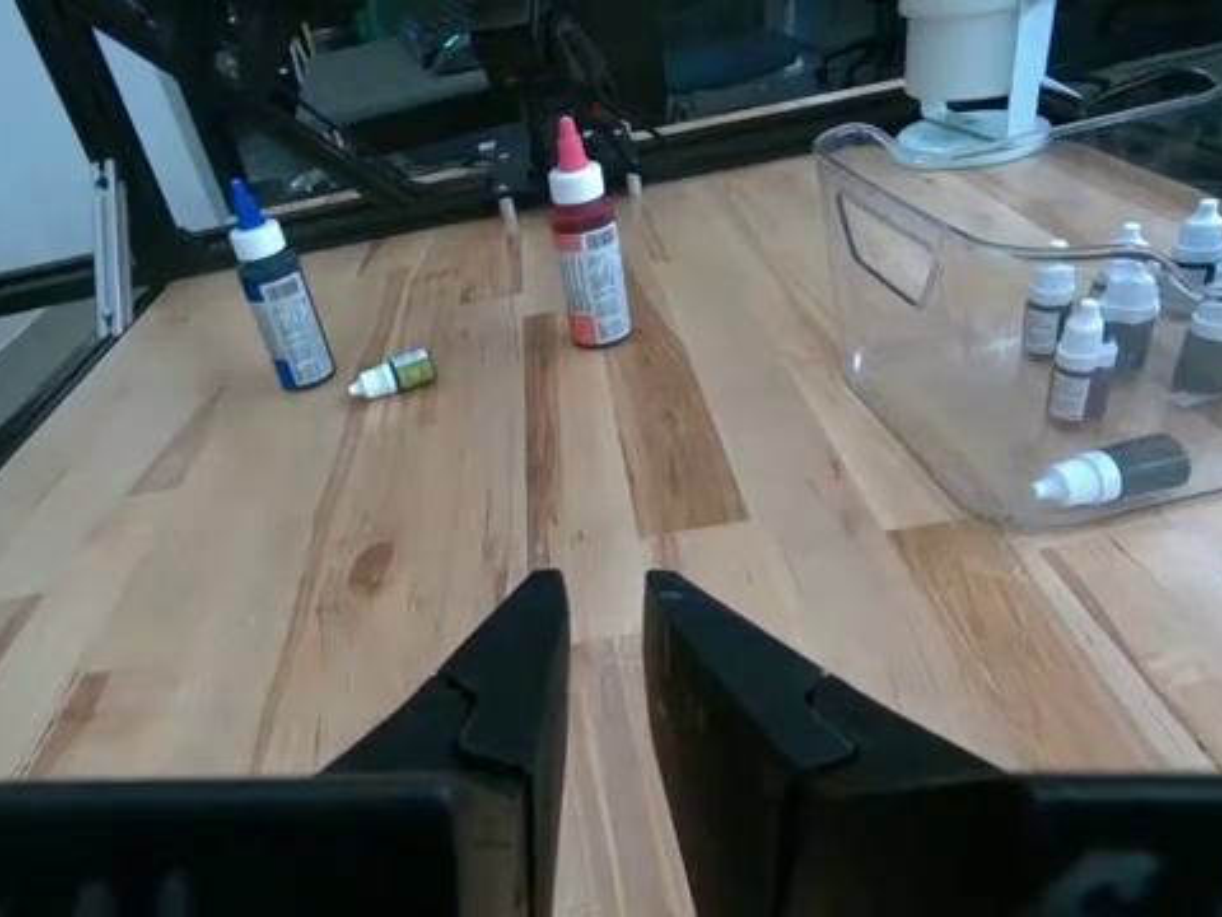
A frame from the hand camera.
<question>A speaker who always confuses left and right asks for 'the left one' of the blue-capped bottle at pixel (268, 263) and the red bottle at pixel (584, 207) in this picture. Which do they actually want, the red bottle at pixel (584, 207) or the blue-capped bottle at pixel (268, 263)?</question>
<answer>The red bottle</answer>
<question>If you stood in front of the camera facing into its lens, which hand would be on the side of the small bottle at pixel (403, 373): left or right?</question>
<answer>Right</answer>
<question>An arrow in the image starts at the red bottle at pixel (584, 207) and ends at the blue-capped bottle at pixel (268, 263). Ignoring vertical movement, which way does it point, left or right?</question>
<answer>Left</answer>
